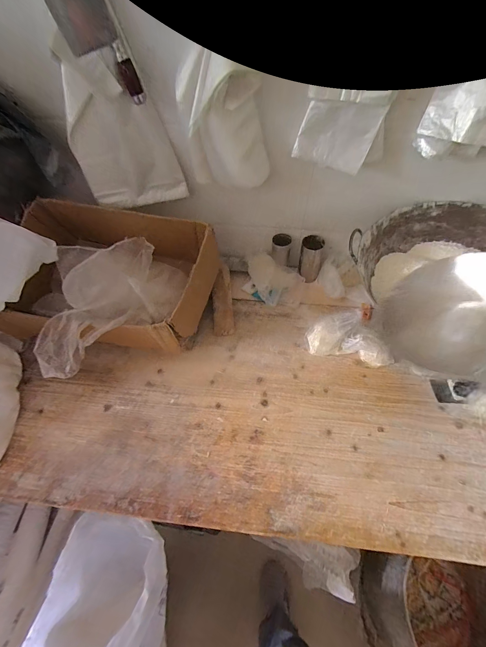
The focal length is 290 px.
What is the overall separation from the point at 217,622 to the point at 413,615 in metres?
0.705

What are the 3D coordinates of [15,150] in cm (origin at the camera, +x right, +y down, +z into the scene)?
(-56.5, -43.0, 71.2)

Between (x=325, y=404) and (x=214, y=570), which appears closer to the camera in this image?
(x=325, y=404)

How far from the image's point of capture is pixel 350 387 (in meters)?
0.797

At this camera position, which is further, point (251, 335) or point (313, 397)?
point (251, 335)

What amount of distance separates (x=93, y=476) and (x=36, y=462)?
0.498ft

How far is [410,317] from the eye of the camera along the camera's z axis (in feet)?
1.717

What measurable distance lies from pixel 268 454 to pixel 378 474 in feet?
0.863

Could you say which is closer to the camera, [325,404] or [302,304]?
[325,404]

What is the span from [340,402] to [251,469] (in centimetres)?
29.5

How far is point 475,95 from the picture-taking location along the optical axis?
0.586 meters

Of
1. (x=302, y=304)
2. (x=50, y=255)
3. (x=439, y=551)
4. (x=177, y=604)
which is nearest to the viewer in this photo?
(x=439, y=551)

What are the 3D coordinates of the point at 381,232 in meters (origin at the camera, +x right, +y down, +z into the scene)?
(0.396, -0.260, 0.818)

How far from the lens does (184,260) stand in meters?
1.070

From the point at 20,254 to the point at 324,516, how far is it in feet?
2.950

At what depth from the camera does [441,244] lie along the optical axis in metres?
0.849

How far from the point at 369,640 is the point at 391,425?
89.8cm

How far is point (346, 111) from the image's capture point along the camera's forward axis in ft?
2.120

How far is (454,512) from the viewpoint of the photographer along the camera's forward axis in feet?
2.086

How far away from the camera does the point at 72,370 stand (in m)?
0.682

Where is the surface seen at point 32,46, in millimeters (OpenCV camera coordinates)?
(-598, -788, 817)

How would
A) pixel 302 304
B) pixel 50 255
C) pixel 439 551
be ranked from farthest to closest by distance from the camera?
pixel 302 304, pixel 50 255, pixel 439 551

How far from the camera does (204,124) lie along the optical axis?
67.0 cm
